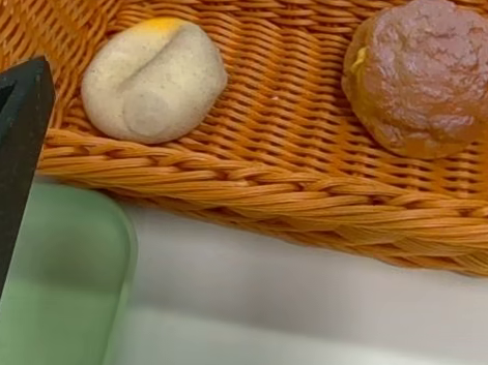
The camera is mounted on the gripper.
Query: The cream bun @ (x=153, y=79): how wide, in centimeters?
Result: 6.7 cm
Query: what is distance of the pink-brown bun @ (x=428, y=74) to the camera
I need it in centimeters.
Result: 28.8 cm
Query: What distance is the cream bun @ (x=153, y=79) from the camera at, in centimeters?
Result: 30.0 cm
